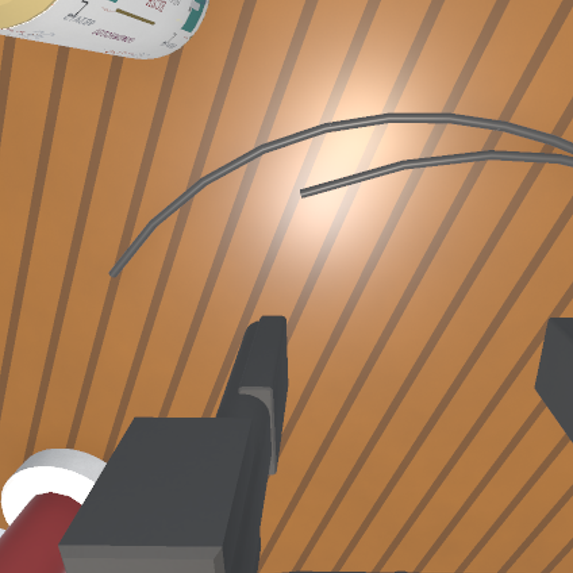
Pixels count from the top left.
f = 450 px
<question>Give me the depth of the surface at (508,506). (in cm)</question>
<answer>The camera is 30.7 cm from the surface at (508,506).</answer>
<question>In this image, is the surface at (93,115) over 50 cm away from the camera? (Y/N)</question>
<answer>N.</answer>
<question>Distance of the surface at (212,362) from the lens in cm?</question>
<answer>Depth: 29.5 cm.</answer>
<question>the surface at (143,272) or the surface at (435,556) nearer to camera</question>
<answer>The surface at (143,272), it seems.</answer>
<question>the camera and the surface at (154,122) more than 60 cm apart? (Y/N)</question>
<answer>N.</answer>
<question>Please tell me the depth of the surface at (192,164) as seen from the camera. (in cm)</question>
<answer>The surface at (192,164) sits about 24.5 cm away.</answer>
<question>Next, the distance between the surface at (435,556) and the surface at (212,362). (in cm)</question>
<answer>Around 22.3 cm.</answer>
